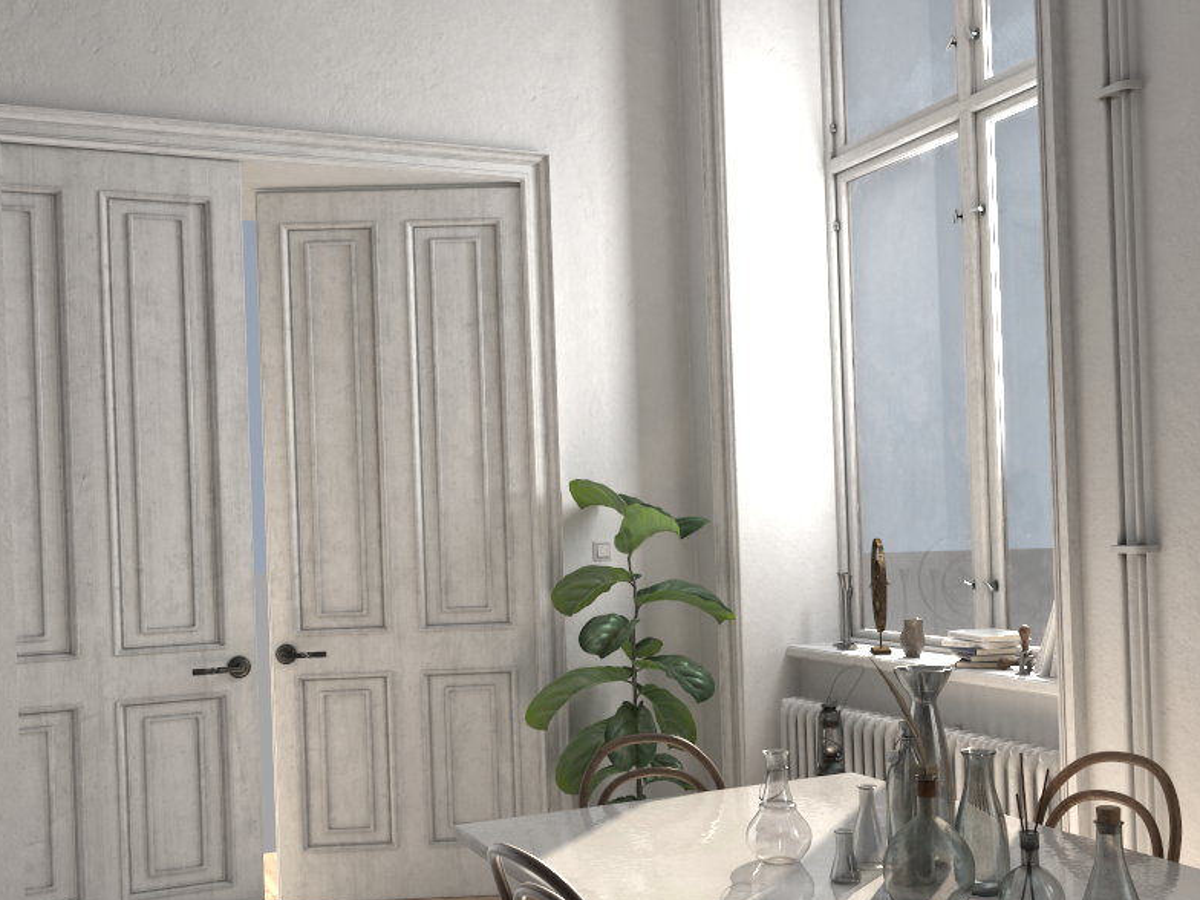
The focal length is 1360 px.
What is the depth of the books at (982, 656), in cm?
453.6
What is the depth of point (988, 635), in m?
4.508
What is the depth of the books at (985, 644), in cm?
452.6
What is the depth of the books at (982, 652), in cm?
453.3
